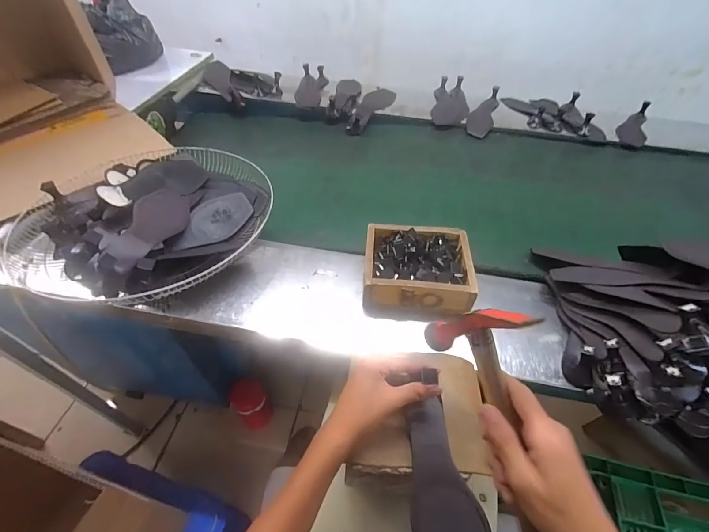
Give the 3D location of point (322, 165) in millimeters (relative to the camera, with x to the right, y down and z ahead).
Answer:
(-85, -266, 914)

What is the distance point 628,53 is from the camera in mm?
1657

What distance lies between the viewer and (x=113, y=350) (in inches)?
40.48

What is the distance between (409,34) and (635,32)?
3.395 ft

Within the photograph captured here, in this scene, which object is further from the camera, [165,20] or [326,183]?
[165,20]

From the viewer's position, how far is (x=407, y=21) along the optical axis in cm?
169.0

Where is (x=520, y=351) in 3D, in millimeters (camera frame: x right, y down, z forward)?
(260, 134, 541)

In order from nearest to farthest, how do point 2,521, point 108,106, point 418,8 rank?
point 2,521, point 108,106, point 418,8

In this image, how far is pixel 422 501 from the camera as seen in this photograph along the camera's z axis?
15.34 inches

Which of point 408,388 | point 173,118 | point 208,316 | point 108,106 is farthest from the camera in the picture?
point 173,118

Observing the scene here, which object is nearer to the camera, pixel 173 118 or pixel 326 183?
pixel 326 183

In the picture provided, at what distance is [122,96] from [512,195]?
1174 millimetres

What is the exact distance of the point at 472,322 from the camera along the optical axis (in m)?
0.32

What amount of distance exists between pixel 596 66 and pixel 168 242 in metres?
2.11

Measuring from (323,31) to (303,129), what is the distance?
3.414 feet

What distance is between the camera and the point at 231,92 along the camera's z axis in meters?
1.06

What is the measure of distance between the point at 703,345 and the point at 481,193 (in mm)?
450

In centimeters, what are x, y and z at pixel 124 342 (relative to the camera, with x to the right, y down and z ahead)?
(-68.8, 22.8, 103.4)

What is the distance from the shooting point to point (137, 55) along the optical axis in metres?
1.10

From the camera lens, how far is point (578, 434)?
123.5cm

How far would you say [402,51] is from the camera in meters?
1.75

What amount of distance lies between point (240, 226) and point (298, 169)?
0.28 metres
